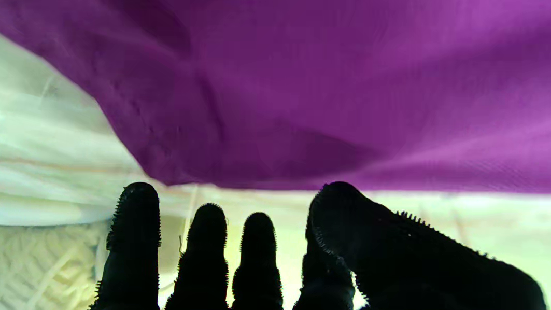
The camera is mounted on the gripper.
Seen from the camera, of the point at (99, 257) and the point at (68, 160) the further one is the point at (99, 257).
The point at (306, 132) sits 11 cm from the camera.
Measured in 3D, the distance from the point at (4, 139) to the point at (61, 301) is 28 cm.
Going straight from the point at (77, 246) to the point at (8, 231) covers 9 cm.
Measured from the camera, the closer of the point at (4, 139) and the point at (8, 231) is the point at (4, 139).
